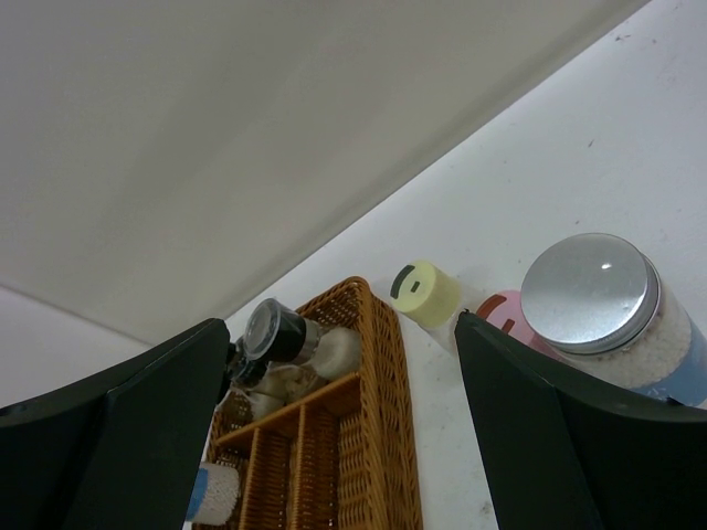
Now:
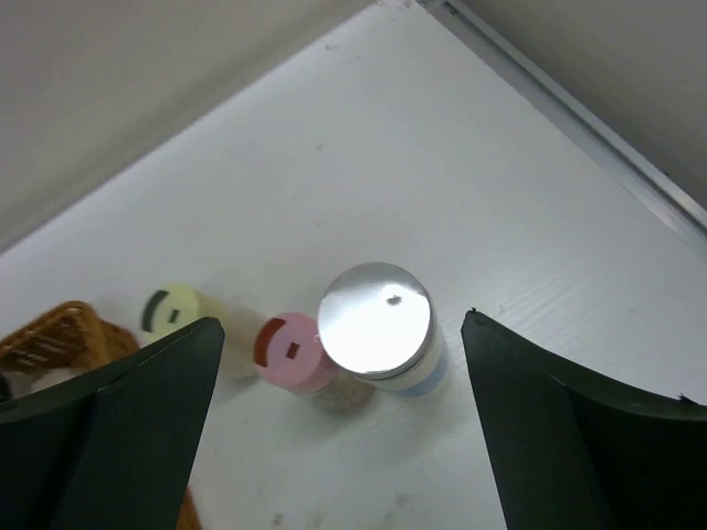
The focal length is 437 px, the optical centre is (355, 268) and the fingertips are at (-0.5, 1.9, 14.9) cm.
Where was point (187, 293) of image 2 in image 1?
[428, 268]
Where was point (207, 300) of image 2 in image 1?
[442, 276]
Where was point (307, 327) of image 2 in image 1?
[518, 303]
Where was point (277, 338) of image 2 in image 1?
[496, 313]
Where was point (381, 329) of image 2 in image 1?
[585, 301]
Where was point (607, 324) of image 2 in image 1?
out of view
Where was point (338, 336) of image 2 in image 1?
[540, 307]
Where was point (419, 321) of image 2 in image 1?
[631, 295]
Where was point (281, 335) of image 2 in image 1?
[499, 310]
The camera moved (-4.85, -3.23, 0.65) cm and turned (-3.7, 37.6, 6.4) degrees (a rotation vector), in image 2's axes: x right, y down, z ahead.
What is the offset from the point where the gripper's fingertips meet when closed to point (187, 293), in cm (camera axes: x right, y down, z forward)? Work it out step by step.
In image 1: (428, 268)
Lens distortion: small
With the camera's turn undone = (428, 268) rotated by (3.7, -37.6, -6.4) degrees = (120, 246)
Parallax in x = 120 - 187 = -67 px
Pixels from centre = 120 - 355 = -235 px
Depth = (focal length × move right - pixels from centre × move ahead) / parallax = (437 × (-4.85) - (-235) × 0.65) / (-67) = (-2119.45 - (-152.75)) / (-67) = -1966.7 / (-67) = 29.4 cm
Right of the camera = (x - centre x) × depth / focal length = (187 - 355) × 29.4 / 437 = -11.3 cm
Down from the camera = (y - centre y) × depth / focal length = (293 - 268) × 29.4 / 437 = 1.7 cm
Offset = (right, down, depth) - fingertips = (-11.3, 1.7, 29.4) - (-0.5, 1.9, 14.9) = (-10.8, -0.2, 14.5) cm
If I closed now, would that point be between the fingertips? no
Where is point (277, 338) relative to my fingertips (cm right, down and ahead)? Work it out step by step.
In image 1: (496, 313)
Lens distortion: small
With the camera's turn undone = (496, 313) rotated by (3.7, -37.6, -6.4) degrees = (202, 284)
Parallax in x = 202 - 277 = -75 px
Pixels from centre = 202 - 355 = -153 px
Depth = (focal length × move right - pixels from centre × move ahead) / parallax = (437 × (-4.85) - (-153) × 0.65) / (-75) = (-2119.45 - (-99.45)) / (-75) = -2020 / (-75) = 26.9 cm
Right of the camera = (x - centre x) × depth / focal length = (277 - 355) × 26.9 / 437 = -4.8 cm
Down from the camera = (y - centre y) × depth / focal length = (338 - 268) × 26.9 / 437 = 4.3 cm
Offset = (right, down, depth) - fingertips = (-4.8, 4.3, 26.9) - (-0.5, 1.9, 14.9) = (-4.3, 2.4, 12.0) cm
If I closed now, would that point be between the fingertips? no
